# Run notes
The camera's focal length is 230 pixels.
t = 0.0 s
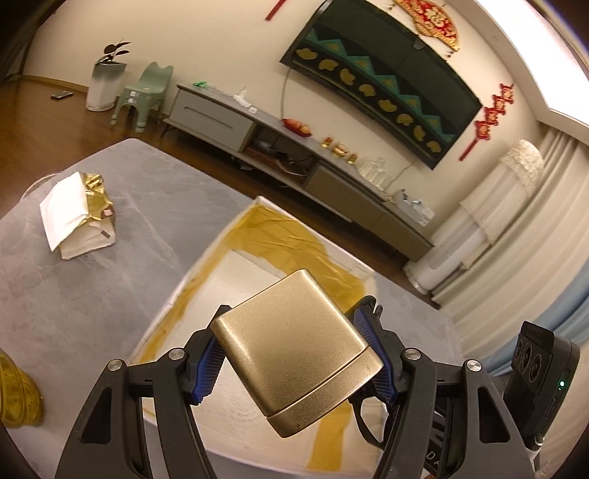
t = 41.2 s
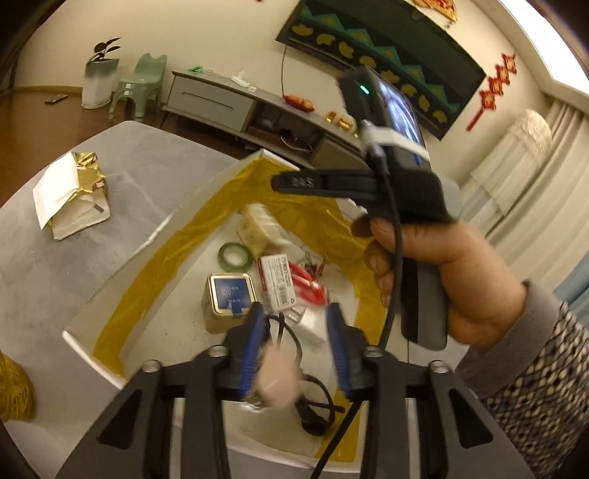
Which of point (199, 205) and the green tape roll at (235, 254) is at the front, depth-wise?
Of point (199, 205) and the green tape roll at (235, 254), nearest the camera position is point (199, 205).
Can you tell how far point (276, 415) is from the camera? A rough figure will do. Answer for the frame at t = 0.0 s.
Judging by eye, point (276, 415) is 3 inches from the camera.
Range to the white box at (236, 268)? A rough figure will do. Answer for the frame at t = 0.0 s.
The white box at (236, 268) lies at roughly 14 inches from the camera.
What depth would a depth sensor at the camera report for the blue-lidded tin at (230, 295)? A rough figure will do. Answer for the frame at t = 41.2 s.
The distance between the lens and the blue-lidded tin at (230, 295) is 8 inches.
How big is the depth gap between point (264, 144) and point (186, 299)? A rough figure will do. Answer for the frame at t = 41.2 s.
The depth of point (264, 144) exceeds that of point (186, 299) by 44 inches.
